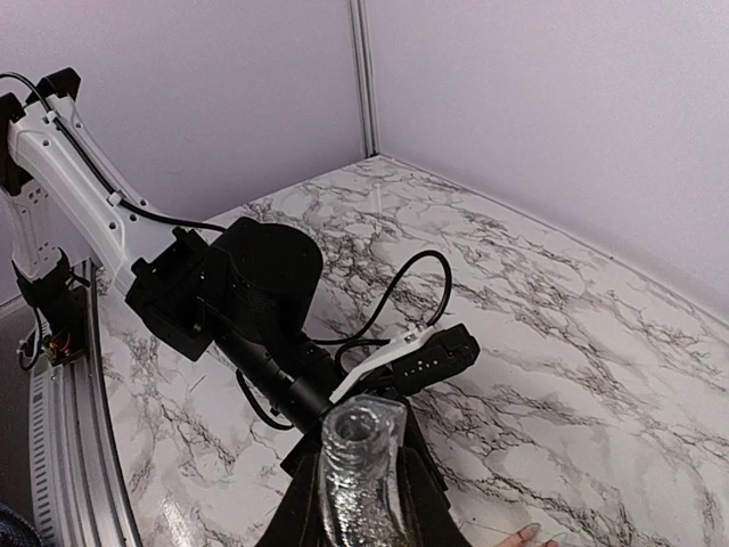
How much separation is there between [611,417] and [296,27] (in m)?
0.896

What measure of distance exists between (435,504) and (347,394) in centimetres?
18.7

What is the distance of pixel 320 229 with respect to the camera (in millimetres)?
679

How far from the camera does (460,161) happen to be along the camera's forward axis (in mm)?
773

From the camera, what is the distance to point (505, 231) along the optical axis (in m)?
0.616

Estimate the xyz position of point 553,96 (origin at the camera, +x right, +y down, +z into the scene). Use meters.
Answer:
(0.317, -0.279, 0.533)

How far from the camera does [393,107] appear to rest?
875 millimetres

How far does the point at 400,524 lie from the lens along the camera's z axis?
6.2 centimetres

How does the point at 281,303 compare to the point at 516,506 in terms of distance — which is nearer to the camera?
the point at 281,303

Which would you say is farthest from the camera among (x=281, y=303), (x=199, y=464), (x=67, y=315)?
(x=67, y=315)

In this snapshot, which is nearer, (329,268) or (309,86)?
(329,268)

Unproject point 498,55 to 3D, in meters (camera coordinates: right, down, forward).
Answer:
(0.248, -0.372, 0.580)

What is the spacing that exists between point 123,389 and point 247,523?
25.0cm

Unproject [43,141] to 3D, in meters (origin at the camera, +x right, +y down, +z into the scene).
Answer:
(-0.245, -0.101, 0.231)

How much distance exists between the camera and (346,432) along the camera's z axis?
78mm

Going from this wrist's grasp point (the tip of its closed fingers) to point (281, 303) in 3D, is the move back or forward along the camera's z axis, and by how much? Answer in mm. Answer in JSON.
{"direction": "forward", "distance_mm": 130}

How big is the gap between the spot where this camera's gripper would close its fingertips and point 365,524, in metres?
0.031

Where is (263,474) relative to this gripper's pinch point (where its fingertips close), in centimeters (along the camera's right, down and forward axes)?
(-8.7, 13.9, 23.6)

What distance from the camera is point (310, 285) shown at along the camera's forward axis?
229mm

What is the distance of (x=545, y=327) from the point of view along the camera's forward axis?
0.438m

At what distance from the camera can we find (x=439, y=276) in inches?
21.30

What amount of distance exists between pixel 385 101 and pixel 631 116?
58.6 centimetres

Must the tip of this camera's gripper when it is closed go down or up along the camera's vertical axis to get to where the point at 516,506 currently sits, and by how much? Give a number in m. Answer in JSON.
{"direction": "down", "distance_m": 0.150}

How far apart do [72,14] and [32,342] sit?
59.0 centimetres

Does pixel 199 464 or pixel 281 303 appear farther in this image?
pixel 199 464

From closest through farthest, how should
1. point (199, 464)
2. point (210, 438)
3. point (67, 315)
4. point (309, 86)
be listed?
point (199, 464) → point (210, 438) → point (67, 315) → point (309, 86)
